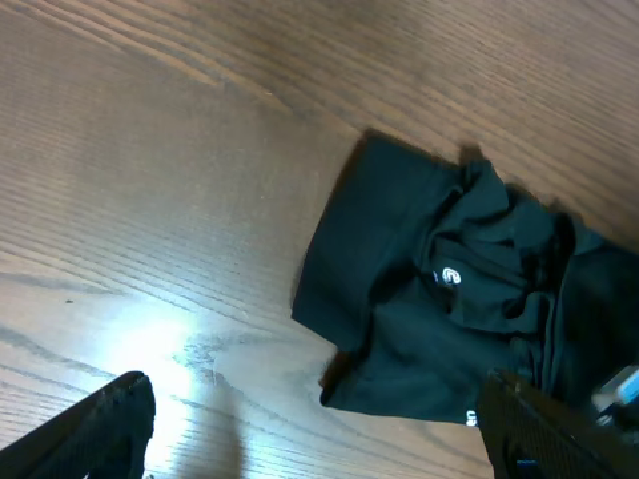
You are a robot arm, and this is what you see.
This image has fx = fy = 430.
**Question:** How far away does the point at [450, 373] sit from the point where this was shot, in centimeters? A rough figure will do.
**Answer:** Approximately 39 centimeters.

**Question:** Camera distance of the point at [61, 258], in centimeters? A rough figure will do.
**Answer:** About 33 centimeters from the camera.

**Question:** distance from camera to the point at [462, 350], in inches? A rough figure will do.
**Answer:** Looks like 15 inches.

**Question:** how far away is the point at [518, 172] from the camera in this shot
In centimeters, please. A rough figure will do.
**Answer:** 41 centimeters.

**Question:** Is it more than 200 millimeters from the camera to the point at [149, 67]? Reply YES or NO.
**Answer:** YES.

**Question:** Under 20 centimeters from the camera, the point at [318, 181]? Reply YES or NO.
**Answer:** NO.

